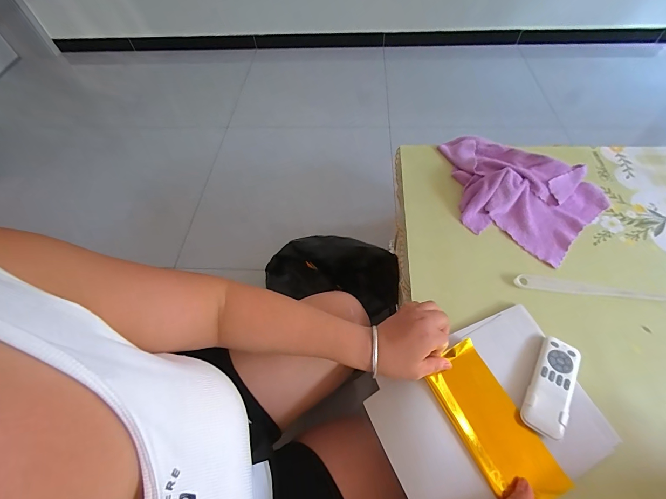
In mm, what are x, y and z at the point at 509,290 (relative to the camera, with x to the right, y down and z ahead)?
(278, 64, 491)

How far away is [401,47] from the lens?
1992mm

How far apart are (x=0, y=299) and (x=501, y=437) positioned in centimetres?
50.4

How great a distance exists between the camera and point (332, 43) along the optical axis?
5.965 feet

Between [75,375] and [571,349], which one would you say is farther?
[571,349]

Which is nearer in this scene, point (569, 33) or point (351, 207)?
point (351, 207)

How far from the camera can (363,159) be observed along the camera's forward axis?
4.981ft

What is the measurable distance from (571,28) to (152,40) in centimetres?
262.6

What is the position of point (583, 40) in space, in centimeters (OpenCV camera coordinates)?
(167.0, -139.5, 206.1)

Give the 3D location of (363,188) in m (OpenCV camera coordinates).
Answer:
(0.161, -0.320, 1.627)

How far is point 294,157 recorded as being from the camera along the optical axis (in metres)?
1.560

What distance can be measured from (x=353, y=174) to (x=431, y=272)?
1.135 meters

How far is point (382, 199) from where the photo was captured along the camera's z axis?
65.77 inches

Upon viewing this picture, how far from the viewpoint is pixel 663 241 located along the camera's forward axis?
53.4cm

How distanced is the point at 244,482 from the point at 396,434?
194mm

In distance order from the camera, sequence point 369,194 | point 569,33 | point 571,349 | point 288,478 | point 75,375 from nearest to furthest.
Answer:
point 75,375 → point 571,349 → point 288,478 → point 369,194 → point 569,33

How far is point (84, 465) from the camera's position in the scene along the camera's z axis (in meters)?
0.195

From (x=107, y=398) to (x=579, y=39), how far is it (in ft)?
9.747

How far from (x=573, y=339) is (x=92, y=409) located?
0.563 meters

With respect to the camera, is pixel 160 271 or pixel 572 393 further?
pixel 572 393

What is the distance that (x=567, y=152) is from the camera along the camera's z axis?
65.1 cm

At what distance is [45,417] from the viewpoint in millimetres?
188

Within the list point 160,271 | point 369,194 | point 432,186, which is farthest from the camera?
point 369,194
